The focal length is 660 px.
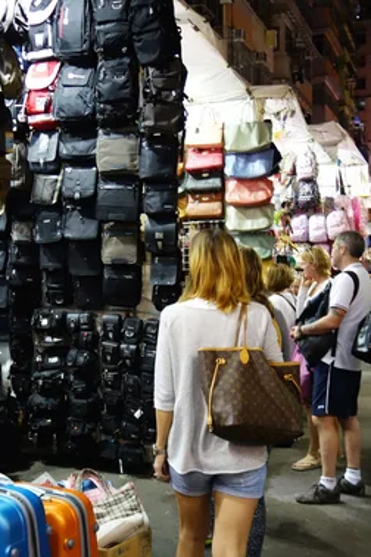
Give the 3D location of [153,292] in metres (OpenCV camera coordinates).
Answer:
(-0.28, 0.12, 5.84)

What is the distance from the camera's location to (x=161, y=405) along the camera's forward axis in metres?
2.84

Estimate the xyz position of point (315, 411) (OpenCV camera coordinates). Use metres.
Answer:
(1.00, 1.03, 5.14)

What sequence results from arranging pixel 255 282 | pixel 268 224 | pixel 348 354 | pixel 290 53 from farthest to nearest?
pixel 290 53 > pixel 268 224 > pixel 348 354 > pixel 255 282

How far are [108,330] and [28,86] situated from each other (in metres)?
2.43

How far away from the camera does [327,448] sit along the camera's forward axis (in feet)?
16.5

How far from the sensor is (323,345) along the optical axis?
5106 mm

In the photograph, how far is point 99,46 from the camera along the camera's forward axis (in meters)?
5.82

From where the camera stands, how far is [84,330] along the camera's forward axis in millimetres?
5971

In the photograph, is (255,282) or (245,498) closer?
(245,498)

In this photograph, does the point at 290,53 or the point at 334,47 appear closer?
the point at 290,53

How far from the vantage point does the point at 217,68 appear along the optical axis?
8.61m

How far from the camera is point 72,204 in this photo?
603cm

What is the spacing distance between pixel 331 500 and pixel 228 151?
4.32 meters

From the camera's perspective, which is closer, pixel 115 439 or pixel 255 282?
pixel 255 282

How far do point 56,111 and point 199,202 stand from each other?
2.63m

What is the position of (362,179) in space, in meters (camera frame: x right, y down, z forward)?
(3.72, -2.08, 14.22)

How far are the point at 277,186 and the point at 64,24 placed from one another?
506cm

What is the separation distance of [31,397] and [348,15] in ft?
150

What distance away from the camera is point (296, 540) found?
439 centimetres

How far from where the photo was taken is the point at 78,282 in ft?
20.0

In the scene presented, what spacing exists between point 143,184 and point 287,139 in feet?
16.5

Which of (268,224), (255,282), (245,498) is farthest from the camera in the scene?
(268,224)
